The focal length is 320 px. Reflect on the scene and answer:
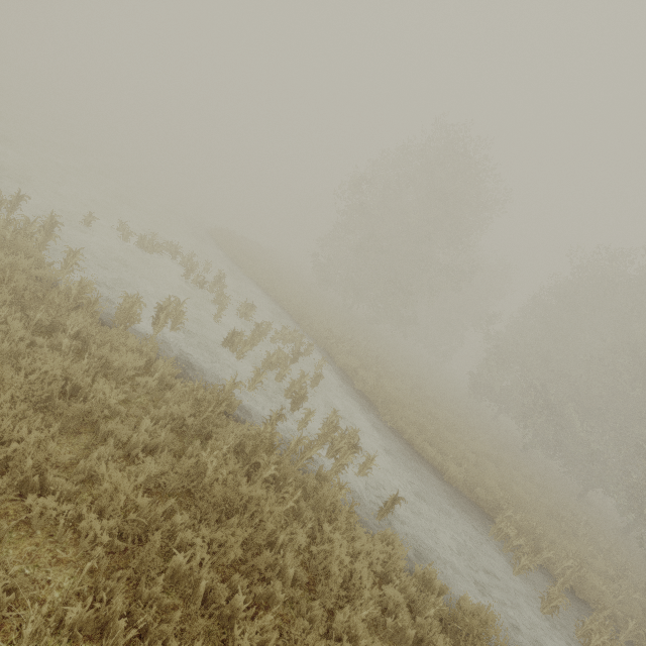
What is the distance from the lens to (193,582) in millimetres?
3412

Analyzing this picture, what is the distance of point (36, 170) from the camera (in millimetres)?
14172

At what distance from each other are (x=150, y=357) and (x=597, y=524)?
2216 centimetres

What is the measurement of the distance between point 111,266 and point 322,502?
9.23 meters

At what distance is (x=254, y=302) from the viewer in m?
16.5

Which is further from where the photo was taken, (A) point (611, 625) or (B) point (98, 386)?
(A) point (611, 625)

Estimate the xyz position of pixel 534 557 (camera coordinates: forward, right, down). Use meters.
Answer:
(8.66, 5.67, 6.29)

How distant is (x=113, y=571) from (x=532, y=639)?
27.0 ft

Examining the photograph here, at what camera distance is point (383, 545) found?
583cm

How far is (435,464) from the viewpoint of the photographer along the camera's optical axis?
11.6m

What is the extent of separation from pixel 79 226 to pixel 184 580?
40.3 ft

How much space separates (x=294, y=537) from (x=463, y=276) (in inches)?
1074

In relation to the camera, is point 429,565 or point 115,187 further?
point 115,187

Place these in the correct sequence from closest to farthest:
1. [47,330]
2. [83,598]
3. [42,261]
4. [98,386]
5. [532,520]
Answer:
1. [83,598]
2. [98,386]
3. [47,330]
4. [42,261]
5. [532,520]

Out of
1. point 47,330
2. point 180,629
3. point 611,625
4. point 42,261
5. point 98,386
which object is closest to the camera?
point 180,629

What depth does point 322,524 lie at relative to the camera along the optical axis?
509 cm

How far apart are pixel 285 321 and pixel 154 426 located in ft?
39.3

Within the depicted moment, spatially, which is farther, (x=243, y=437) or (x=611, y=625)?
(x=611, y=625)

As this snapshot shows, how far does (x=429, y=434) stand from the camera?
12.7 meters
